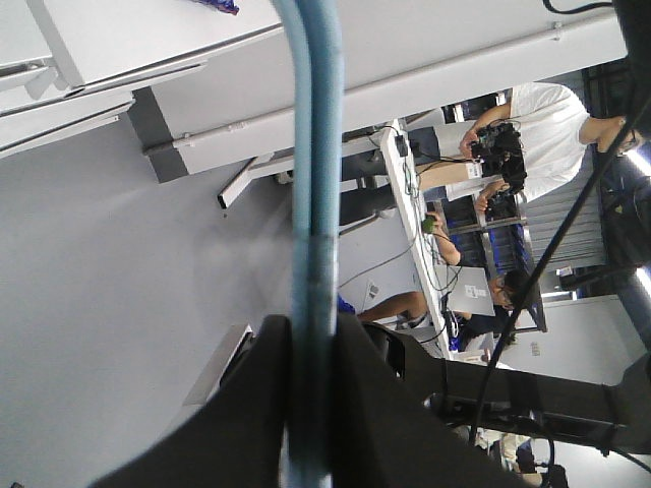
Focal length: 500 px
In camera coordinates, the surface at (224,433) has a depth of 0.2 feet.
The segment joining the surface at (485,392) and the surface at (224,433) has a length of 1.4 feet.
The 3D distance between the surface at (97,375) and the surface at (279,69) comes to 3.1 feet.
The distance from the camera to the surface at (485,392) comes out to 1.4 feet.
